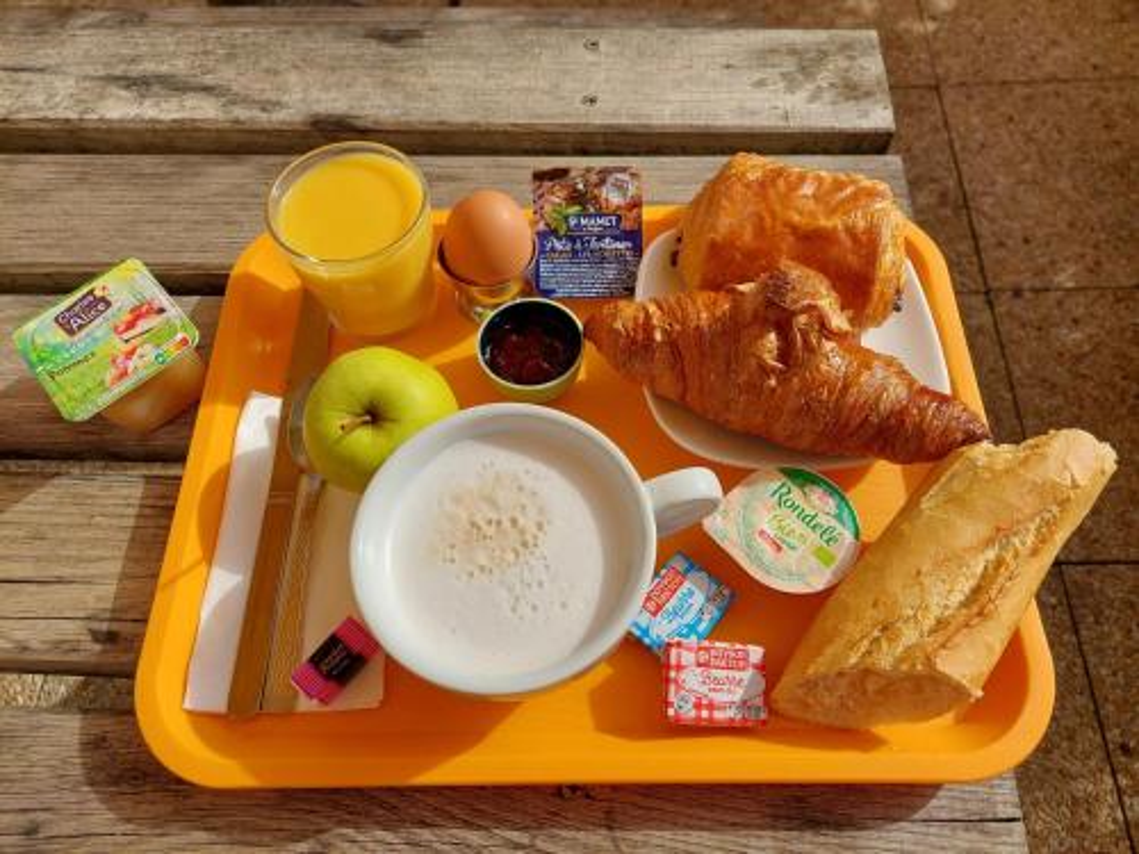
The longest visible dimension of the croissant at pixel (782, 367) is 180 millimeters.
A ruler laid along the baguette at pixel (946, 586) would read about 159 millimeters.
A ruler laid along the orange plastic tray at pixel (607, 693) would read about 373 millimeters.
In reality, the croissant at pixel (782, 367) is 75 millimeters wide.
A gripper closing on the glass of orange juice at pixel (358, 235) needs an opening of about 71 millimeters.
Straight-line distance, the baguette at pixel (946, 586) to the croissant at pixel (782, 367): 118 millimeters.
Going straight from the orange plastic tray at pixel (607, 693) to the white plate at pixel (761, 452) covers 133 millimeters.
The white plate at pixel (761, 452) measures 140 millimeters across.
